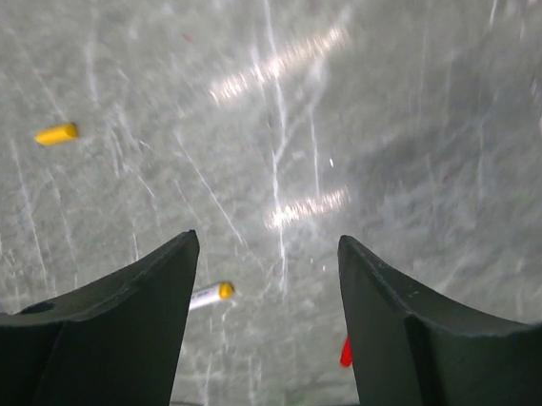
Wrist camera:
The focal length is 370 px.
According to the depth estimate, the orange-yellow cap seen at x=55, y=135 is 11.6 inches from the camera.
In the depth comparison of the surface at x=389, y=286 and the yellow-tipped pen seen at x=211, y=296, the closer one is the surface at x=389, y=286.
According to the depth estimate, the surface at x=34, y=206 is 13.3 inches from the camera.
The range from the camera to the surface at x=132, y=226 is 12.4 inches.
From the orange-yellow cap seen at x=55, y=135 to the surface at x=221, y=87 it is 5.6 inches.
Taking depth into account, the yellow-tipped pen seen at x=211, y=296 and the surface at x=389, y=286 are 9.3 inches apart.
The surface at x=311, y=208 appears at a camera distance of 10.5 inches.
